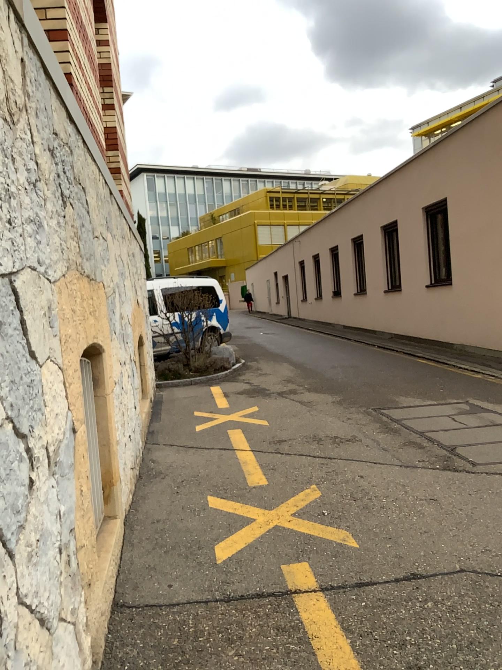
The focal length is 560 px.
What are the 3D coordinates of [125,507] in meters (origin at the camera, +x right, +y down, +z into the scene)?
(-0.83, 1.20, 3.72)

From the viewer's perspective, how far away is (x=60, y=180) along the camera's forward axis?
2.26 metres

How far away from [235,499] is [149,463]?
1.15 metres

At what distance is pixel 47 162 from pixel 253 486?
2.83m

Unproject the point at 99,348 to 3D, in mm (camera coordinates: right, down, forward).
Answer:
(-839, 114, 3115)

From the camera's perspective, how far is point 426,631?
2.33m

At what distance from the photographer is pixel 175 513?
12.0 feet

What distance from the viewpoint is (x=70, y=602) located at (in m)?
1.82

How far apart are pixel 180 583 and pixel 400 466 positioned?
222 cm

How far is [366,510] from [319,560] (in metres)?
0.72

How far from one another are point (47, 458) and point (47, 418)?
0.12 m

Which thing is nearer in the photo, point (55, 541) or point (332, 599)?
point (55, 541)

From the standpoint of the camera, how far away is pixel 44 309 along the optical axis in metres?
1.75

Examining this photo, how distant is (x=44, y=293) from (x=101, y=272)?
172 centimetres

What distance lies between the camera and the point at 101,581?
2.23 metres

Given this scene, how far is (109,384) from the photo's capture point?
3283mm

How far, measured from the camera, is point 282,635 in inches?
91.8

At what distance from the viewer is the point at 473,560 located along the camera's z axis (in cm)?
287

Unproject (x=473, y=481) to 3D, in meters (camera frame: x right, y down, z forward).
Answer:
(1.59, 1.10, 3.98)
